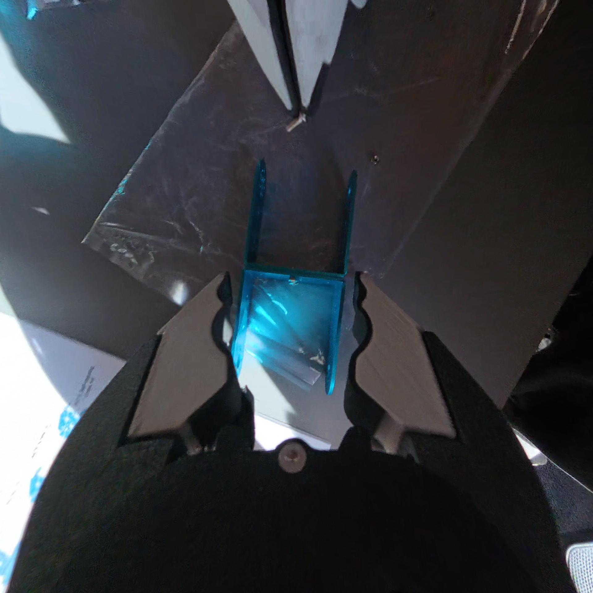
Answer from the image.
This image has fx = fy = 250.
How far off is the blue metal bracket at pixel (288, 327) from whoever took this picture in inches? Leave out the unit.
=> 6.2
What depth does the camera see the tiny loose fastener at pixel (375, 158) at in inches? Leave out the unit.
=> 6.3
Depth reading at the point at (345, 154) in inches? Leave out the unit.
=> 6.4
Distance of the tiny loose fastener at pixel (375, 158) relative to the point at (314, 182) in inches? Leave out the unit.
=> 1.7
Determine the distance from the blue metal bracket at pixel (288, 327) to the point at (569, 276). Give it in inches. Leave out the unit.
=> 7.0
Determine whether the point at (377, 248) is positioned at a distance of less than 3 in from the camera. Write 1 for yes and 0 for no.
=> 0
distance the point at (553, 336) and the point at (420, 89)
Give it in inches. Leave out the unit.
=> 7.7
